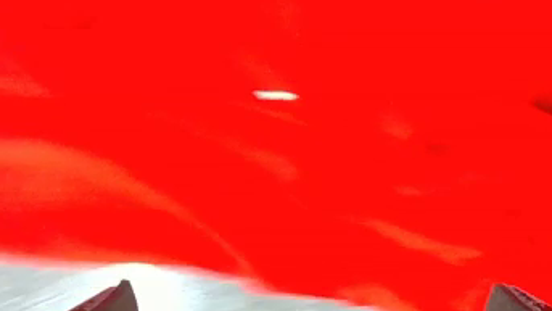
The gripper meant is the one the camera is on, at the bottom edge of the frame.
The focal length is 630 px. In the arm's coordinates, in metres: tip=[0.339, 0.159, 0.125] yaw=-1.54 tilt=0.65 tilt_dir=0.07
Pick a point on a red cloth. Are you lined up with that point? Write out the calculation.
Red cloth: pixel (55, 8)
Where the gripper would land if lowered vertically: (322, 201)
Offset right in the image: about -0.103 m
Offset up in the image: about 0.077 m
Image right, in the arm's axes = (cos(yaw), sin(yaw)) = (cos(-1.54), sin(-1.54)) = (0.031, -1.000)
Image up, in the arm's axes = (-sin(yaw), cos(yaw)) = (1.000, 0.031)
Move = offset right * image right + offset up * image up = -0.103 * (0.031, -1.000) + 0.077 * (1.000, 0.031) = (0.074, 0.105) m
New position = tip + move = (0.339, 0.159) + (0.074, 0.105) = (0.413, 0.264) m
Length of the move = sqrt(0.074^2 + 0.105^2) = 0.128 m
Lined up (within 0.02 m)? 0.128 >= 0.02, so no
